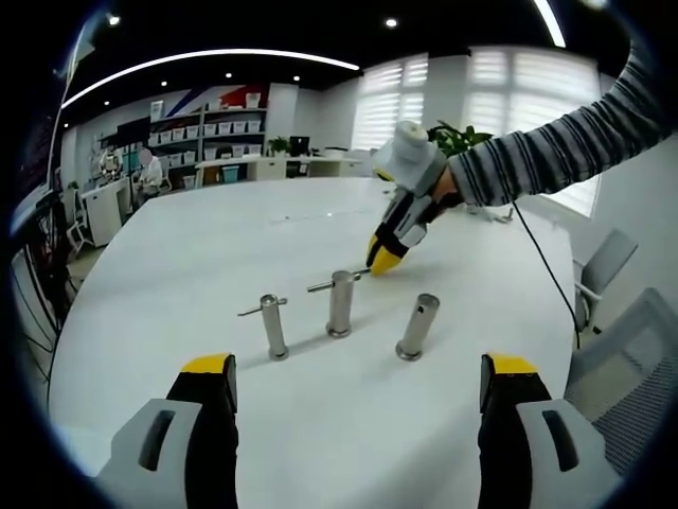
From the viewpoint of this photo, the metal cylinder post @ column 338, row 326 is 20.8 cm away.
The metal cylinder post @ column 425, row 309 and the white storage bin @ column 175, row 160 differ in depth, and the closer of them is the metal cylinder post.
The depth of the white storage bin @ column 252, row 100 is 368.5 cm.
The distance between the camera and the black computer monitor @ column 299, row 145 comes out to 331.9 cm.
